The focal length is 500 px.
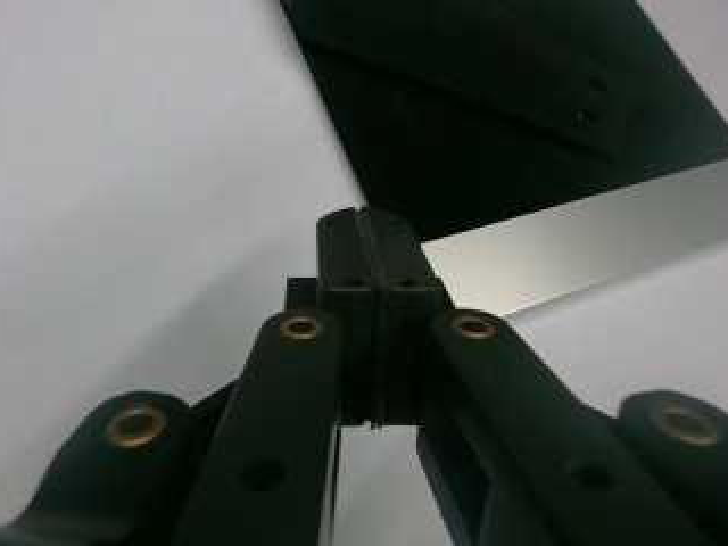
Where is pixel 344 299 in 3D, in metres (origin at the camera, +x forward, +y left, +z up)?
(0.082, 0.003, -0.004)

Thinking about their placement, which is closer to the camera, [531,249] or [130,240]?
[130,240]

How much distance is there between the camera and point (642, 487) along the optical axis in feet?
0.17

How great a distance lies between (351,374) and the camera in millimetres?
84

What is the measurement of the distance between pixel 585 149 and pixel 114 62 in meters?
0.17

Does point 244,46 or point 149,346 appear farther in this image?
point 244,46

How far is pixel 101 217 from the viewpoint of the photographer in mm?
136

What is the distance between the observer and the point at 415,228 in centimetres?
15.8

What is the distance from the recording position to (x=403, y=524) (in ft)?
0.41

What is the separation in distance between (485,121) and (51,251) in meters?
0.15

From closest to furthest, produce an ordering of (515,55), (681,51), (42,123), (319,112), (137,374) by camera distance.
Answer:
(137,374) < (42,123) < (319,112) < (515,55) < (681,51)

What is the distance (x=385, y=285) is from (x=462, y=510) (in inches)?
1.39

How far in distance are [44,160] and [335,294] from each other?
11.3cm

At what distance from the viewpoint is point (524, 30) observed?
0.20 metres

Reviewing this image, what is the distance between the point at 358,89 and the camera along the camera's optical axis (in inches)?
6.89

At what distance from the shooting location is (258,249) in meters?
0.14

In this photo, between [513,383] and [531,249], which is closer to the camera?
[513,383]

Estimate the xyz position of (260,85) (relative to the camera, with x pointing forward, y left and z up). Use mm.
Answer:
(169, 36, 65)

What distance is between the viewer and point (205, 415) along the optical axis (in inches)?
2.59

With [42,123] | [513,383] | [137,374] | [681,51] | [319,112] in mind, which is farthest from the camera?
[681,51]

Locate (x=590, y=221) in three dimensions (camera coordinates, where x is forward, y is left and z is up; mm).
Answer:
(178, -79, 18)

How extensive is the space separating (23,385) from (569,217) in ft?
0.57

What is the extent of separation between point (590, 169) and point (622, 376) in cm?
7.5
